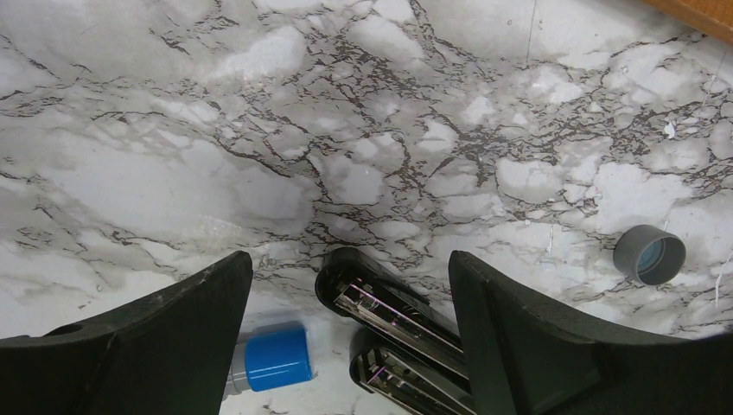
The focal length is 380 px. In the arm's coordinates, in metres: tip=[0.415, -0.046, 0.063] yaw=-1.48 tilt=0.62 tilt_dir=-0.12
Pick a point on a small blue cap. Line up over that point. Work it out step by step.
Small blue cap: pixel (276, 350)
Spot straight below the gripper: (341, 225)
Gap right in the picture ≈ -0.035 m
Gap up in the picture ≈ -0.059 m
Picture right, in the arm's axes = (cos(yaw), sin(yaw)) = (cos(-1.48), sin(-1.48)) = (0.091, -0.996)
Picture up, in the arm's axes = (-sin(yaw), cos(yaw)) = (0.996, 0.091)
Move = gap right × picture right + gap up × picture up = -0.035 × (0.091, -0.996) + (-0.059) × (0.996, 0.091) = (-0.062, 0.029) m
Goal = tip + move = (0.415, -0.046) + (-0.062, 0.029) = (0.353, -0.017) m
Length of the move = √((-0.062)² + 0.029²) = 0.068 m
Lined up already (within 0.02 m)? 0.068 ≥ 0.02, so no
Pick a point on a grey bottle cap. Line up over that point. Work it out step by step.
Grey bottle cap: pixel (650, 252)
Spot straight below the gripper: (341, 225)
Gap right in the picture ≈ 0.185 m
Gap up in the picture ≈ -0.025 m
Picture right, in the arm's axes = (cos(yaw), sin(yaw)) = (cos(-1.48), sin(-1.48)) = (0.091, -0.996)
Picture up, in the arm's axes = (-sin(yaw), cos(yaw)) = (0.996, 0.091)
Move = gap right × picture right + gap up × picture up = 0.185 × (0.091, -0.996) + (-0.025) × (0.996, 0.091) = (-0.008, -0.187) m
Goal = tip + move = (0.415, -0.046) + (-0.008, -0.187) = (0.407, -0.233) m
Length of the move = √((-0.008)² + (-0.187)²) = 0.187 m
Lined up already (within 0.02 m)? 0.187 ≥ 0.02, so no
